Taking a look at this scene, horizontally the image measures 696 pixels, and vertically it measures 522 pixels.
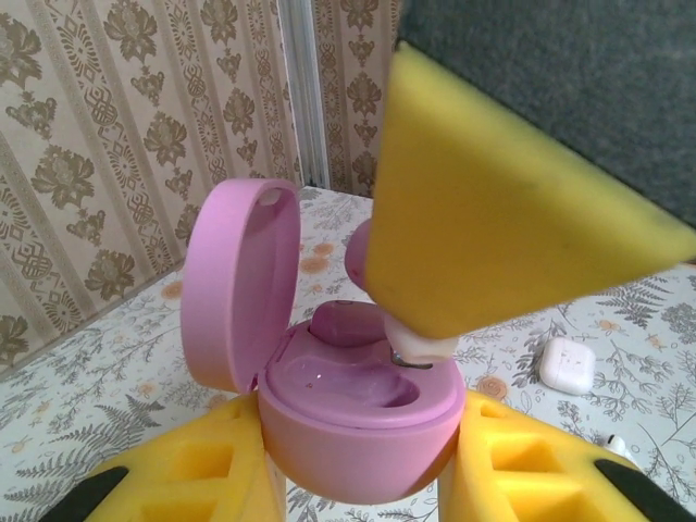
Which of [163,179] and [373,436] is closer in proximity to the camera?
[373,436]

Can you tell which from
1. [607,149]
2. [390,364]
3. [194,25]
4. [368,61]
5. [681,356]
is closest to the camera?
[607,149]

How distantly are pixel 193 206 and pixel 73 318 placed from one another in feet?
0.730

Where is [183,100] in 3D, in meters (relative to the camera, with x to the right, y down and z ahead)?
(-0.235, -0.225, 0.587)

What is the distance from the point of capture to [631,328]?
0.439 meters

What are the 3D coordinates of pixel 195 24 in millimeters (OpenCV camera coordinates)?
(-214, -324, 573)

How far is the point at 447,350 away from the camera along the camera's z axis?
6.8 cm

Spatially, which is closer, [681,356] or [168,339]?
[681,356]

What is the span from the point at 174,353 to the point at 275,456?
0.428 metres

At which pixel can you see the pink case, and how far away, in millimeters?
[359, 408], 67 millimeters

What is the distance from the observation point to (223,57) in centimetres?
62.5

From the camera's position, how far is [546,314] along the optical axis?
0.467 meters

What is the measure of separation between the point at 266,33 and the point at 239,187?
719 mm

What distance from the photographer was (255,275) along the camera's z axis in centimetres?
9.6

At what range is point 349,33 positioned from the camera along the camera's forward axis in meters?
0.680

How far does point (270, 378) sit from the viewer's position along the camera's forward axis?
0.248 feet

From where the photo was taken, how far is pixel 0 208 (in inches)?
17.29

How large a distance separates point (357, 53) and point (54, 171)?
472mm

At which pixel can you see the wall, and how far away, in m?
(109,163), 0.523 m
